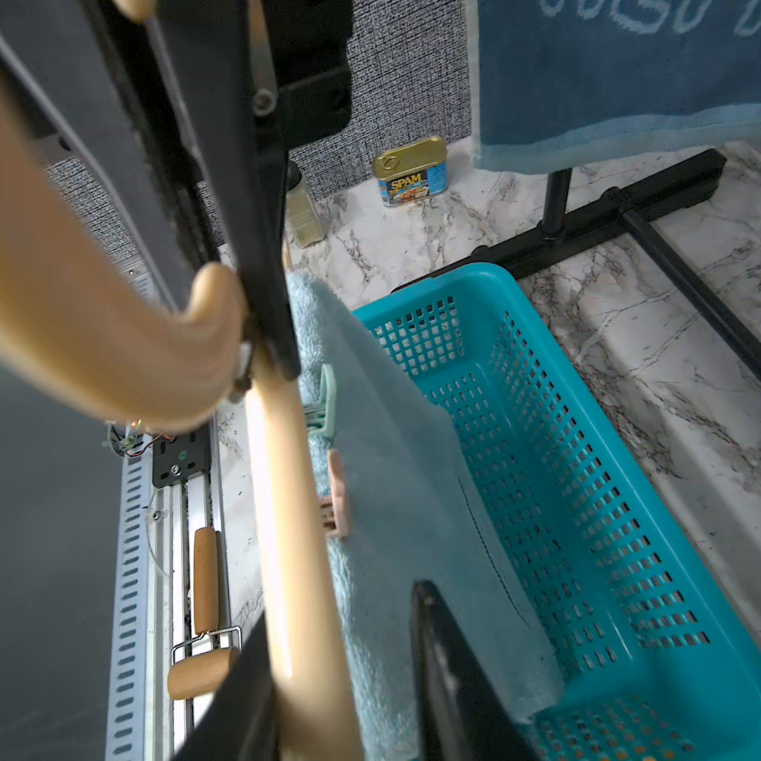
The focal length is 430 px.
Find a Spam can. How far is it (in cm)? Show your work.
Position in the image: (411, 170)
Edge pixels: (378, 182), (445, 161)
Span in the image = √((445 − 378)² + (182 − 161)²) = 70 px
Physical span ≈ 9.2 cm
Distance from the camera = focal length × physical span ÷ span in the image = 430 × 9.2 ÷ 70 = 56.5 cm
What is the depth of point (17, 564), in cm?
50.3
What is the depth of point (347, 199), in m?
0.655
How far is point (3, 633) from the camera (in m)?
0.465
